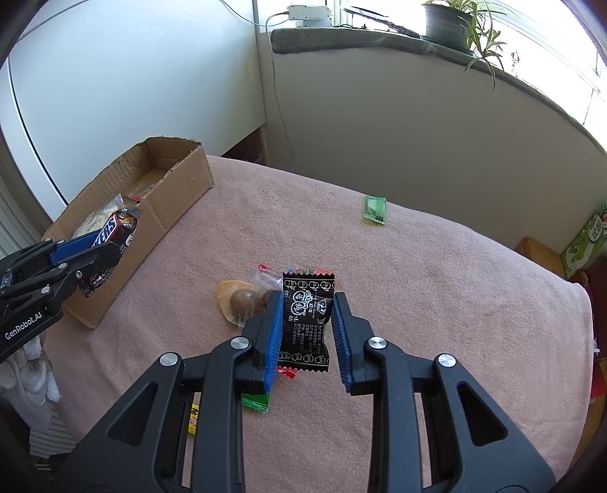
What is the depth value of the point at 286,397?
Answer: 14.1 cm
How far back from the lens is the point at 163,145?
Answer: 29.4 cm
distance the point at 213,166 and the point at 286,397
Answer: 31.3 cm
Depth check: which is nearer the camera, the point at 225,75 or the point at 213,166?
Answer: the point at 213,166
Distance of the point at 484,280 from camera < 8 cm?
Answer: nope
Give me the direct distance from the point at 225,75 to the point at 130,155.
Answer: 34.6 cm
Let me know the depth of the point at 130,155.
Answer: 28.8 cm
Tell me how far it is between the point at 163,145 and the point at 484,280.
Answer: 45.8 cm
